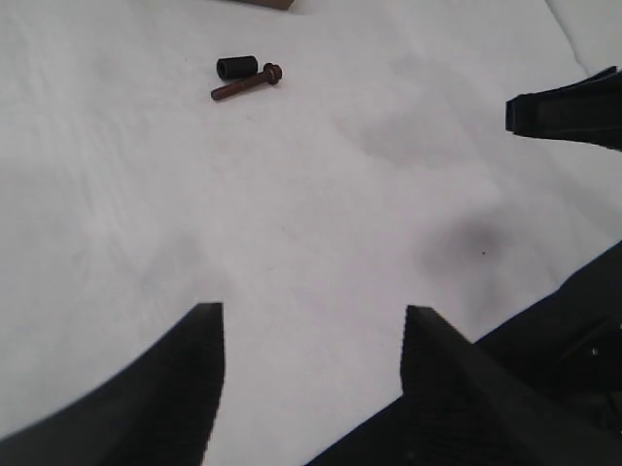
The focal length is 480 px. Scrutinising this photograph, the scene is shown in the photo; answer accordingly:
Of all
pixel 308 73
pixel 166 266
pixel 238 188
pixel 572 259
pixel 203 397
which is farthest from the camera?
pixel 572 259

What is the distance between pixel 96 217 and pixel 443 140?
1.186 feet

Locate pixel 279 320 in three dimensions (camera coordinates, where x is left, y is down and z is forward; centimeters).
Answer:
(2.4, 8.1, 35.8)

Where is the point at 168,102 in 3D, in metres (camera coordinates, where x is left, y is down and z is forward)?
(0.115, -0.089, 0.388)

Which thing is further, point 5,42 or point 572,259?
point 572,259

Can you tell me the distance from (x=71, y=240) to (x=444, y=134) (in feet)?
1.269

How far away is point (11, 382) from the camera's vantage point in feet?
0.890

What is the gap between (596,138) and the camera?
0.986 feet

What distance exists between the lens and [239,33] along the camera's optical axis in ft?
1.479

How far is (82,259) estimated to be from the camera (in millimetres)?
313

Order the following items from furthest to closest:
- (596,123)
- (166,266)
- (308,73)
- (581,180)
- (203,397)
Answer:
(581,180)
(308,73)
(166,266)
(596,123)
(203,397)

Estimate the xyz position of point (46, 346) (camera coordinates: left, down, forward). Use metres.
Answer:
(0.157, 0.079, 0.286)

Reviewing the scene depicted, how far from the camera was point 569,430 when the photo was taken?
0.068 metres

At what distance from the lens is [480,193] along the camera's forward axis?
0.520 m

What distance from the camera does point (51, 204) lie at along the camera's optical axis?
0.318 m

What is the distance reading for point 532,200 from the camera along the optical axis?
557 mm

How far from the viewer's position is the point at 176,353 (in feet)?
0.293

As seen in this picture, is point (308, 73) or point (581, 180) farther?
point (581, 180)

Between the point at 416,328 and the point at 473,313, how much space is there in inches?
14.62

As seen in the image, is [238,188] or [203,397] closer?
[203,397]

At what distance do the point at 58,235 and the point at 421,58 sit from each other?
43.2 centimetres

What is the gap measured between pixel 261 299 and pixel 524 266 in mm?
300

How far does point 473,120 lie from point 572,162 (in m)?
0.168
